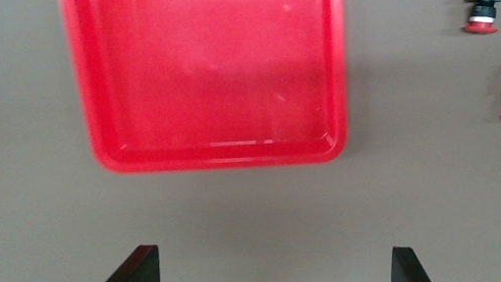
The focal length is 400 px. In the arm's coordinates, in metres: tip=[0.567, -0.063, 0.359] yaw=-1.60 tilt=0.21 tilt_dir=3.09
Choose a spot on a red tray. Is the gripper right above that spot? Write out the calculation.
Red tray: pixel (209, 60)
Spot straight below the gripper: (294, 72)
Offset right in the image ≈ -0.110 m
Offset up in the image ≈ 0.018 m
Image right, in the arm's axes = (cos(yaw), sin(yaw)) = (cos(-1.60), sin(-1.60)) = (-0.029, -1.000)
Image up, in the arm's axes = (-sin(yaw), cos(yaw)) = (1.000, -0.029)
Move = offset right × image right + offset up × image up = -0.110 × (-0.029, -1.000) + 0.018 × (1.000, -0.029) = (0.021, 0.109) m
Target = tip + move = (0.567, -0.063) + (0.021, 0.109) = (0.588, 0.046) m
Distance to move = √(0.021² + 0.109²) = 0.111 m
Lined up (within 0.02 m)? 0.111 ≥ 0.02, so no
